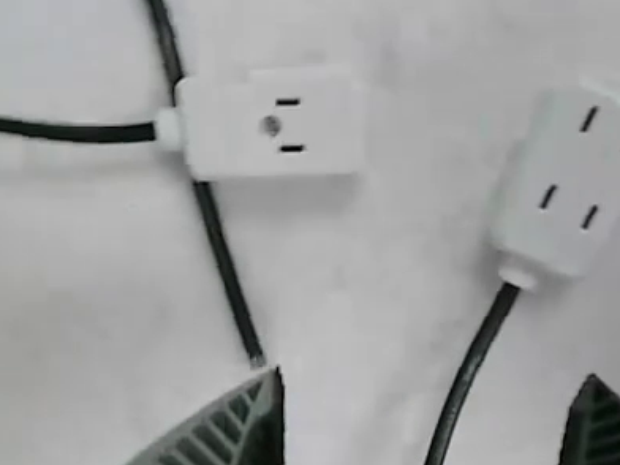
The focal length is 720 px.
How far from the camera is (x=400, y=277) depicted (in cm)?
19.9

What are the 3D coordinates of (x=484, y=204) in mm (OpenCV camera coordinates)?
(47, -7, 193)

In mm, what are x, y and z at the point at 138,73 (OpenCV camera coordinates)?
(-45, -41, 189)

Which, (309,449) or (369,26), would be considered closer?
(369,26)

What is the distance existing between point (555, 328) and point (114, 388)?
0.13 metres

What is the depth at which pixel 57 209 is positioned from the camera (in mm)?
200

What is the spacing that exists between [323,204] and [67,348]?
8.7 centimetres

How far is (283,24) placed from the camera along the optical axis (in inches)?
7.25

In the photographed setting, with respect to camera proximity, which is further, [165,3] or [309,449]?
[309,449]

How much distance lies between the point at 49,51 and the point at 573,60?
13.4cm

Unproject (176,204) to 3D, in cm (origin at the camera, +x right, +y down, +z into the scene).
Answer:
(-3.7, -0.8, 19.8)

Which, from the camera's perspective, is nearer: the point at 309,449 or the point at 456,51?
the point at 456,51

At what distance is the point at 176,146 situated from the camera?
188 mm

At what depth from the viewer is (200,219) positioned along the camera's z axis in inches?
7.83

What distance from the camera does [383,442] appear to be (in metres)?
0.21

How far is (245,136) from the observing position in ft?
0.59

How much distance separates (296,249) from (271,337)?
27mm

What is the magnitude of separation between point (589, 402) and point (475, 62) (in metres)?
0.10

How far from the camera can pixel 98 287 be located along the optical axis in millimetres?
206

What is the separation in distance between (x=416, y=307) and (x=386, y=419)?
3.6cm

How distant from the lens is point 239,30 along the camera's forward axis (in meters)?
0.18
